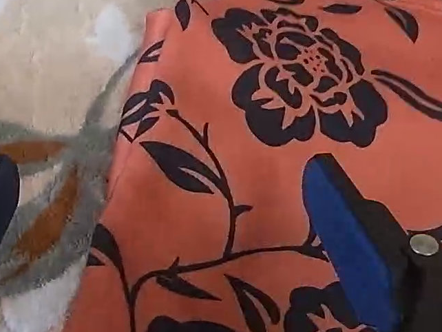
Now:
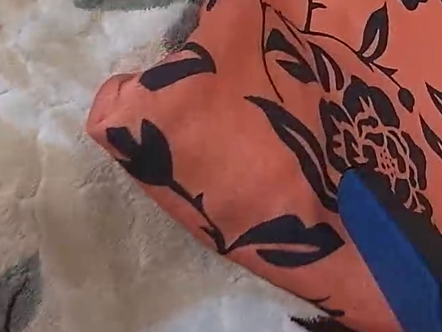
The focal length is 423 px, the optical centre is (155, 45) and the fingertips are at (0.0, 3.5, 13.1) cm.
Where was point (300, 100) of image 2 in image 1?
out of view
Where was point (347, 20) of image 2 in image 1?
[279, 213]
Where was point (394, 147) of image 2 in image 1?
out of view
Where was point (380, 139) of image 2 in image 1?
out of view
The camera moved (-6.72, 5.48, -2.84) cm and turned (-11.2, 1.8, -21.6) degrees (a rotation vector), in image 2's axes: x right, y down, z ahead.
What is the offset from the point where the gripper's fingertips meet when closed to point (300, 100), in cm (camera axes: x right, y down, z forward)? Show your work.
Same point in image 1: out of view, so can't triangulate
Depth by eye: about 13.1 cm
Right of the camera: about 4.7 cm
Down from the camera: about 1.8 cm
Offset = (right, down, depth) - fingertips = (4.7, 1.8, 13.1) - (0.0, 3.5, 13.1) = (4.7, -1.7, 0.0) cm
Between the fingers? maybe
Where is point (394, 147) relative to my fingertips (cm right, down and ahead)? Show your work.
Same point in image 1: out of view, so can't triangulate
Depth by eye: about 14.9 cm
Right of the camera: about 9.7 cm
Down from the camera: about 4.1 cm
Offset = (right, down, depth) - fingertips = (9.7, 4.1, 14.9) - (0.0, 3.5, 13.1) = (9.7, 0.6, 1.8) cm
Between the fingers? no
